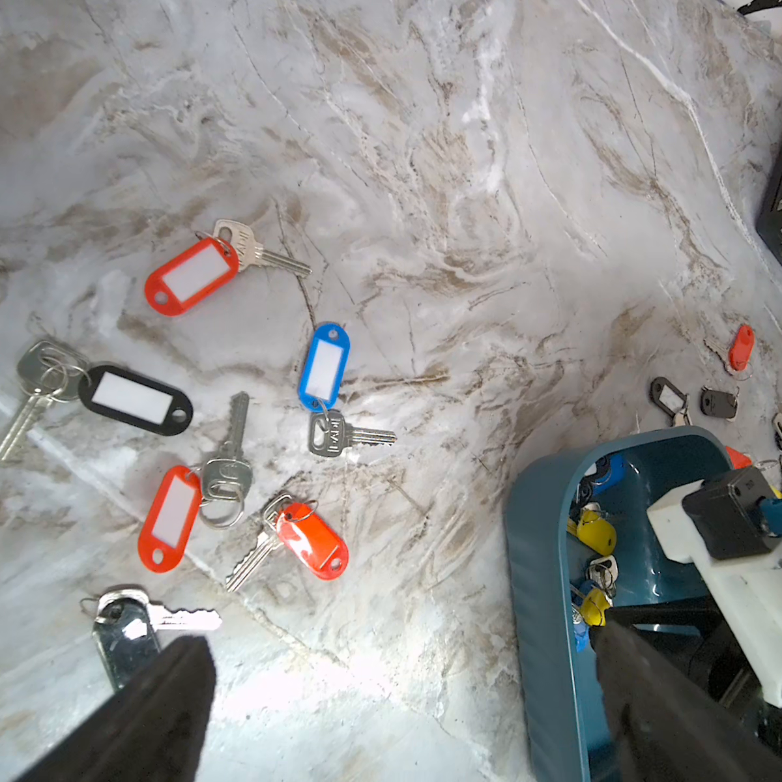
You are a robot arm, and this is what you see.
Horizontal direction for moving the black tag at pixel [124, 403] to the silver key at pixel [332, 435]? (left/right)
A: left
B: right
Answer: B: right
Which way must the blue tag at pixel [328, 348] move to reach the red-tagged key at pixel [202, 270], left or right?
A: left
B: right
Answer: A: left
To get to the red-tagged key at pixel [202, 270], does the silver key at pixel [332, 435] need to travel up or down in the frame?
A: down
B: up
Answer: B: up
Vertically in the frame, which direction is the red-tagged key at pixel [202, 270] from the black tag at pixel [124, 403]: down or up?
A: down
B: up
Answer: B: up
